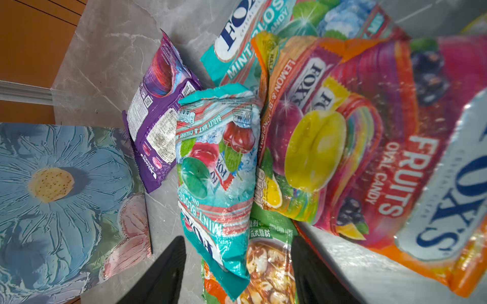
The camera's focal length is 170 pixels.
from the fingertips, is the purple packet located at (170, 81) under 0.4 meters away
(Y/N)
Y.
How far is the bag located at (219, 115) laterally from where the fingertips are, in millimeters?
Left: 14 millimeters.
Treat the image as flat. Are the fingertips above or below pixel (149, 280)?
Above.
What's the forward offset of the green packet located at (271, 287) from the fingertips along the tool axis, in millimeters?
About 24 millimeters.
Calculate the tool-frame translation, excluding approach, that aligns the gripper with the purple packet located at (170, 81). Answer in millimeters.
Left: 85 millimeters, up: 59 millimeters.
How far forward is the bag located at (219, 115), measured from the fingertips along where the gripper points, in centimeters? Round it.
About 8 centimeters.
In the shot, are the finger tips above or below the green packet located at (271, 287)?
Above.
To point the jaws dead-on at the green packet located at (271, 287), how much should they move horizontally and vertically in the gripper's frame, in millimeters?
Right: 32 millimeters, down: 92 millimeters.
